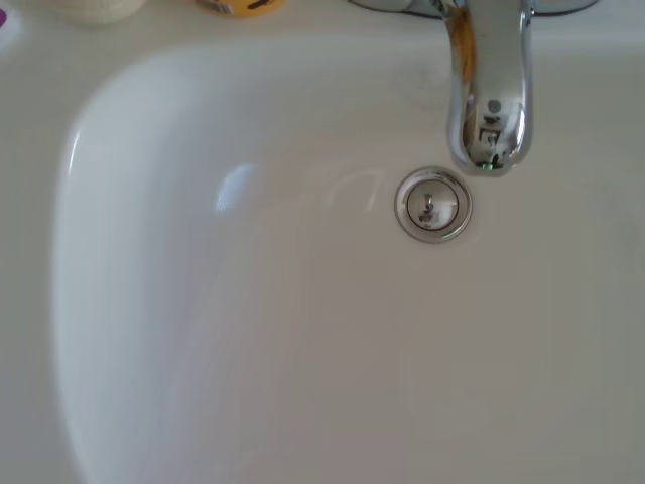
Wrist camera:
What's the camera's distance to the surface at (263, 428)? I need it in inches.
18.0 inches
